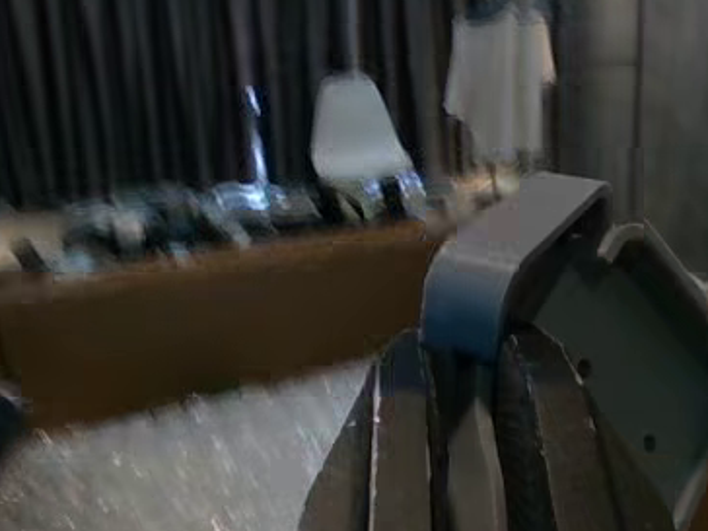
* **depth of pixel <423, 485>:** 7.3 centimeters
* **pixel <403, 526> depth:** 7.0 centimeters
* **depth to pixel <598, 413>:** 8.1 centimeters
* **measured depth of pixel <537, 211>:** 12.0 centimeters
